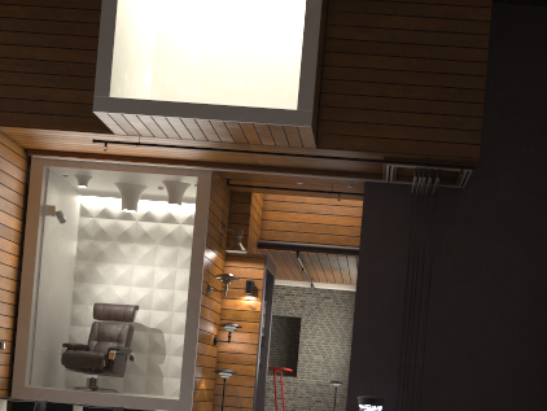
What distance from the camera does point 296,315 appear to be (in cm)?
2202

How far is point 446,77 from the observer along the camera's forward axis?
37.6 feet

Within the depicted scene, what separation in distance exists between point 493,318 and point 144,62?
15.0 ft

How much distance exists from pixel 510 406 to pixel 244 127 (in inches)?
169

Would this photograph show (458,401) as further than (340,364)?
No

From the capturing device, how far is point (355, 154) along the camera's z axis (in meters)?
11.6

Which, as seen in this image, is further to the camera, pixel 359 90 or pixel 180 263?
pixel 180 263

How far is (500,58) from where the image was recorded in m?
12.9

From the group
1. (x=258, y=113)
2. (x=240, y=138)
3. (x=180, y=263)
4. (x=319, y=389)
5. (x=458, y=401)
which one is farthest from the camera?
(x=319, y=389)

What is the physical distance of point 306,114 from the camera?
34.6 ft

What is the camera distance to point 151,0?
1229 centimetres

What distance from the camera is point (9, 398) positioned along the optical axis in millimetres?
10747

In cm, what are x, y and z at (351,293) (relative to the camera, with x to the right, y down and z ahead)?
(150, 168, 2199)

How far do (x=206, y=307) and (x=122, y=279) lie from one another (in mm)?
1677

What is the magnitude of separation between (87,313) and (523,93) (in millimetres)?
5871

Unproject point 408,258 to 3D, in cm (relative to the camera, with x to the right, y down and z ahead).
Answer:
(135, 53, 1143)

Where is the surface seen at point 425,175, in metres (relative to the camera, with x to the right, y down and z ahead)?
(1.51, -0.29, 11.54)

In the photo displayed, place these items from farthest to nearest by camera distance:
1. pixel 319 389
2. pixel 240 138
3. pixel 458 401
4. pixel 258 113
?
pixel 319 389, pixel 458 401, pixel 240 138, pixel 258 113

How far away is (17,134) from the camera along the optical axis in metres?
12.1

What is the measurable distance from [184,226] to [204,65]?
263 centimetres

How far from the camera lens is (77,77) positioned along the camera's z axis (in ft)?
38.6

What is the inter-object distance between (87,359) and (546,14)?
6402 millimetres
